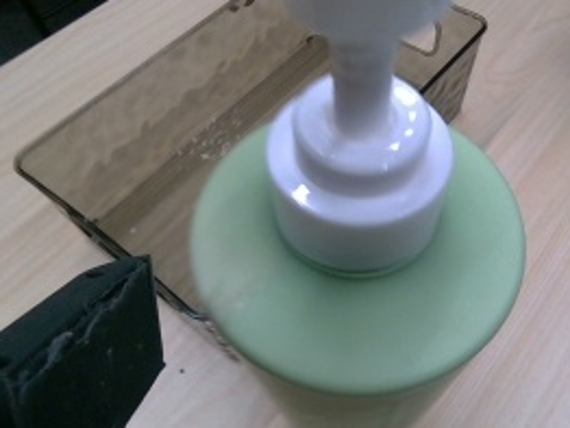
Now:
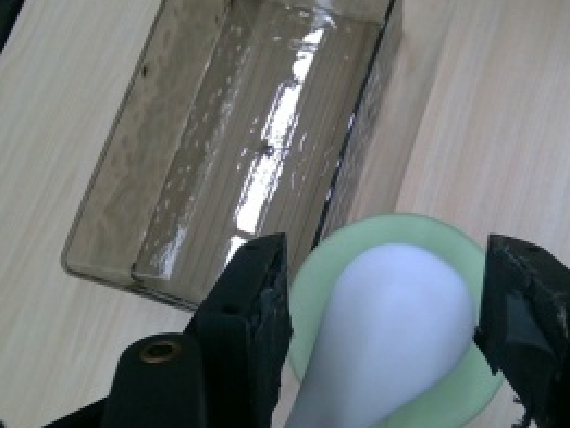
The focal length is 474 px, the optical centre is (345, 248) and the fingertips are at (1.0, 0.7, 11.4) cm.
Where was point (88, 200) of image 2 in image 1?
[82, 115]
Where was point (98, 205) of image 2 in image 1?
[92, 129]
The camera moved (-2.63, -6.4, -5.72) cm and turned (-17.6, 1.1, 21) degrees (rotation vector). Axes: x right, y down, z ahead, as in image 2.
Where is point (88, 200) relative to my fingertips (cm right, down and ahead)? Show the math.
Match in image 1: (82, 115)
Lens distortion: small
With the camera's turn undone = (82, 115) rotated by (17.6, -1.1, -21) degrees = (-22, 65)
Disparity in y = 65 - 200 = -135 px
Pixels from centre = 65 - 248 = -183 px
Depth = (focal length * move down - pixels from centre * move ahead) / disparity = (474 * (-6.4) - (-183) * (-5.72)) / (-135) = (-3033.6 - 1046.76) / (-135) = -4080.36 / (-135) = 30.2 cm
Right of the camera: about -16.6 cm
Down from the camera: about -3.0 cm
Offset = (right, down, depth) - fingertips = (-16.6, -3.0, 30.2) - (1.0, 0.7, 11.4) = (-17.6, -3.7, 18.8) cm
Would the fingertips close on that exact spot? no
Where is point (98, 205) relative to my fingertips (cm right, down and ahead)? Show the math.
Match in image 1: (92, 129)
Lens distortion: small
With the camera's turn undone = (92, 129) rotated by (17.6, -1.1, -21) degrees = (-3, 76)
Disparity in y = 76 - 205 = -129 px
Pixels from centre = 76 - 248 = -172 px
Depth = (focal length * move down - pixels from centre * move ahead) / disparity = (474 * (-6.4) - (-172) * (-5.72)) / (-129) = (-3033.6 - 983.84) / (-129) = -4017.44 / (-129) = 31.1 cm
Right of the camera = (x - centre x) * depth / focal length = (98 - 345) * 31.1 / 474 = -16.2 cm
Down from the camera = (y - centre y) * depth / focal length = (205 - 248) * 31.1 / 474 = -2.8 cm
Offset = (right, down, depth) - fingertips = (-16.2, -2.8, 31.1) - (1.0, 0.7, 11.4) = (-17.2, -3.5, 19.7) cm
Would the fingertips close on that exact spot? no
